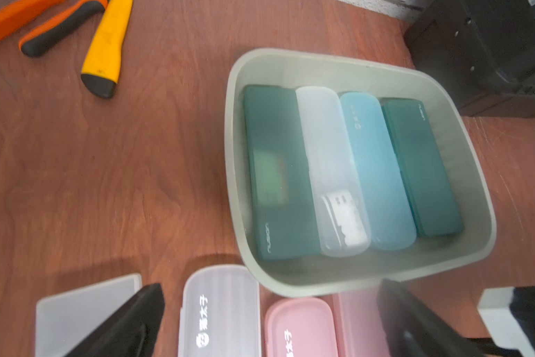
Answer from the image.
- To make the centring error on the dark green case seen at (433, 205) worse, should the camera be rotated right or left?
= left
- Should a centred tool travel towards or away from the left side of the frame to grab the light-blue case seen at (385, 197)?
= away from
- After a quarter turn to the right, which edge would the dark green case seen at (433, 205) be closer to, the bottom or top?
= bottom
